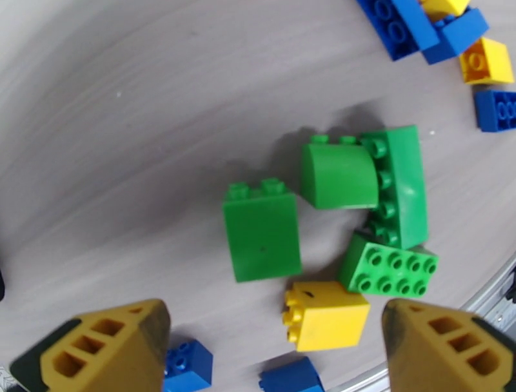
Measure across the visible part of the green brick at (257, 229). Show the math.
Actual size ≈ 3.1 cm
Endpoints: (227, 234), (297, 224)
Size in the image = √((297 − 227)² + (234 − 224)²) = 71 px
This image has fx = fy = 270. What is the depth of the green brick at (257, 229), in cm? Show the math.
Depth = focal length × actual size / size in the image = 270 × 3.1 / 71 = 11.8 cm
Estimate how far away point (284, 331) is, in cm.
16.3
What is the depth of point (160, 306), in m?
0.09
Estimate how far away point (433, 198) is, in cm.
16.1
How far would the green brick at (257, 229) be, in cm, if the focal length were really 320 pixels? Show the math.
Depth = focal length × actual size / size in the image = 320 × 3.1 / 71 = 14.0 cm
